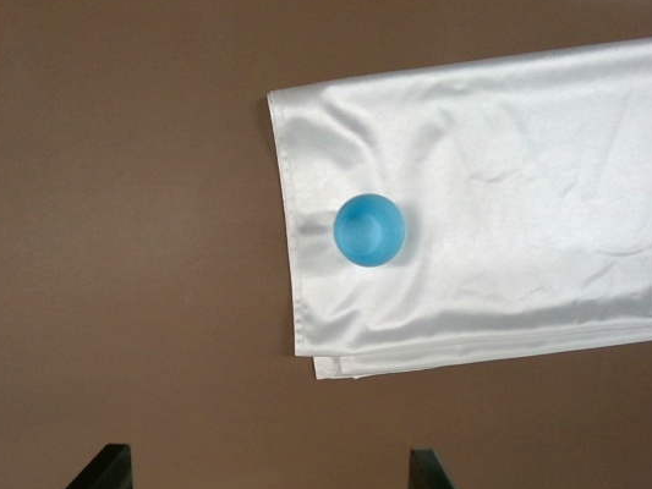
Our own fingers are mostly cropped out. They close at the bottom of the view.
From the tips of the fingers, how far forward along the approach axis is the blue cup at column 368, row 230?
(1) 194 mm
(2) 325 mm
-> (2)
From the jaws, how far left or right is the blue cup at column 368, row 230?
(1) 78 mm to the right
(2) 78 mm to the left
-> (1)
